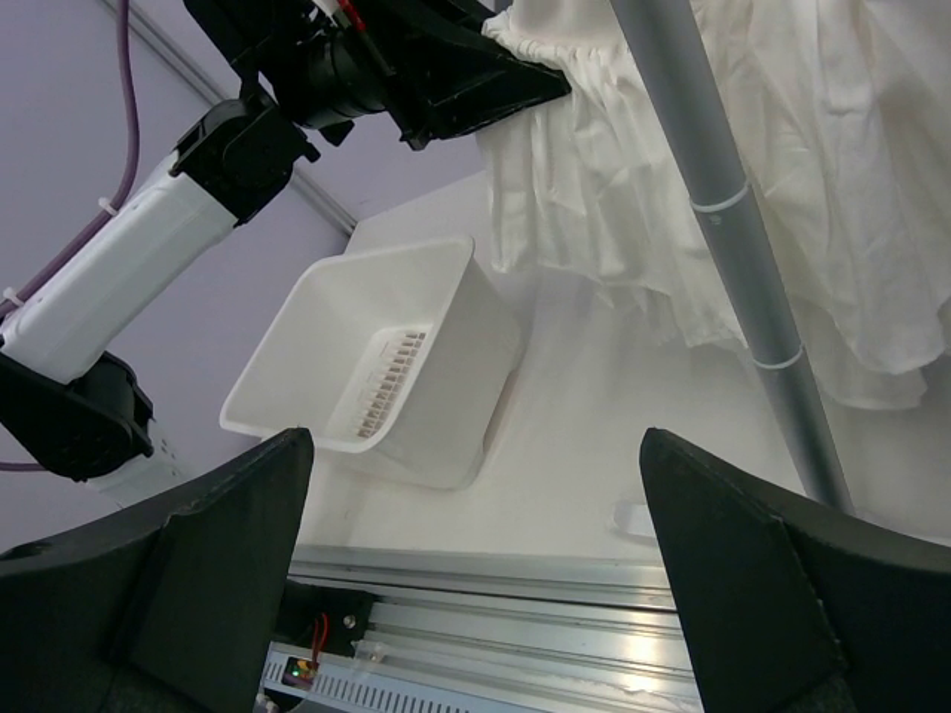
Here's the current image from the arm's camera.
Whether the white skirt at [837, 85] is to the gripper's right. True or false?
true

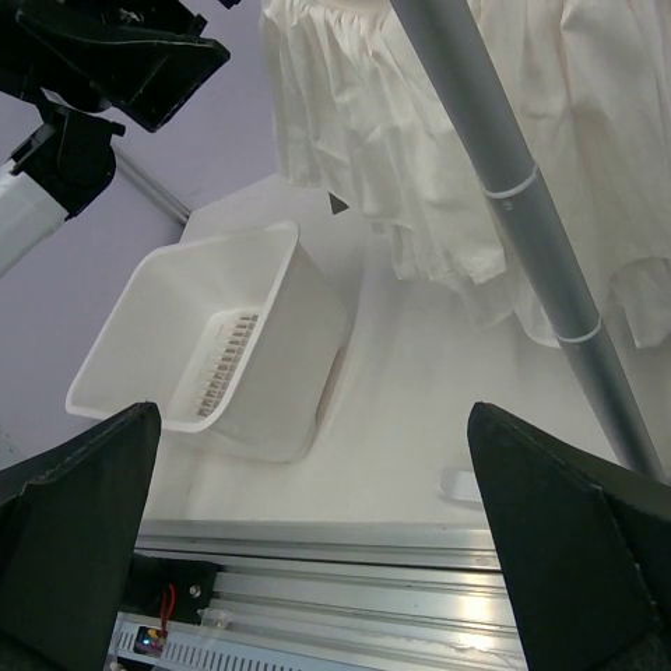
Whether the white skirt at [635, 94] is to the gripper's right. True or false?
true

